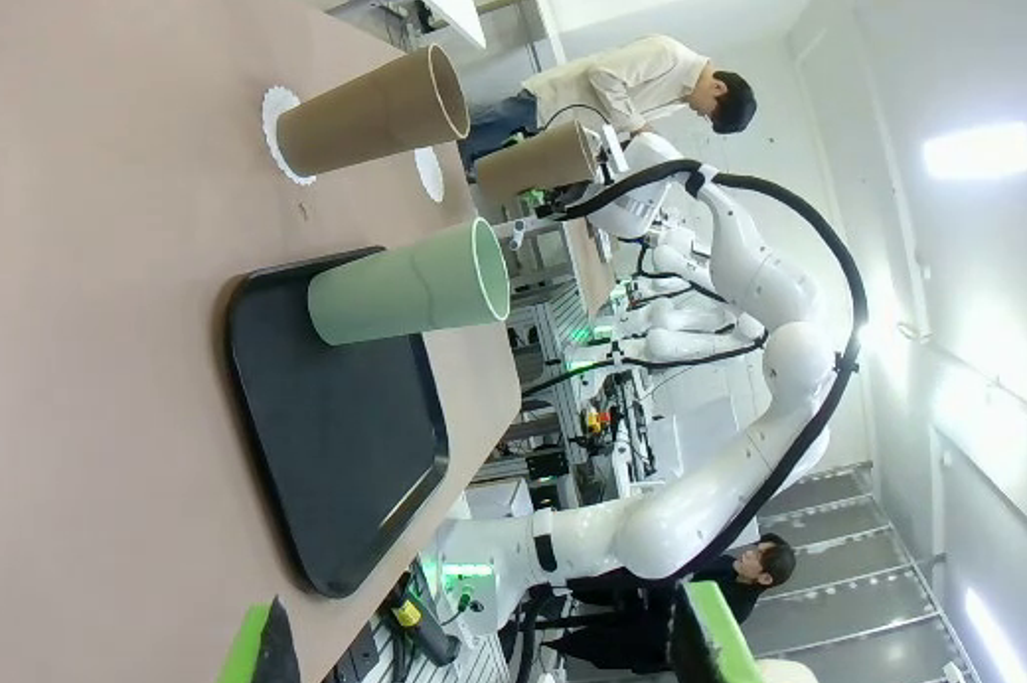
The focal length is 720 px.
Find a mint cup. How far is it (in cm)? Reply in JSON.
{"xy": [447, 281], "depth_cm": 54.8}
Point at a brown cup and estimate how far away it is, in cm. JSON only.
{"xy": [403, 105], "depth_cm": 55.9}
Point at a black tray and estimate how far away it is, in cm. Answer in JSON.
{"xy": [346, 419], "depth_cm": 62.8}
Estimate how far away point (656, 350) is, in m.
2.718
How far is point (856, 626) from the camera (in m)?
3.625
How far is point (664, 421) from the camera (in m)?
2.765
